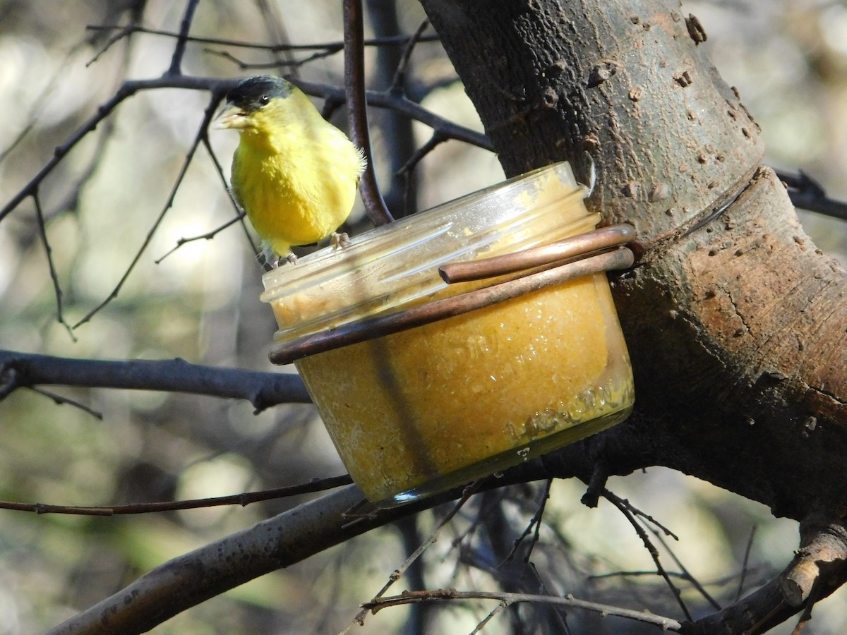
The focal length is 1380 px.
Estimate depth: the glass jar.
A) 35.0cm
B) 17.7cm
A)
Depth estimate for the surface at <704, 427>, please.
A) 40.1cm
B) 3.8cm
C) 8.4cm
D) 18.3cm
A)
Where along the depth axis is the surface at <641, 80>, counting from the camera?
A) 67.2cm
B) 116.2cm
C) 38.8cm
C)
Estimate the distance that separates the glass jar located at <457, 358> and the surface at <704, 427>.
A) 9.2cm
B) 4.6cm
A)
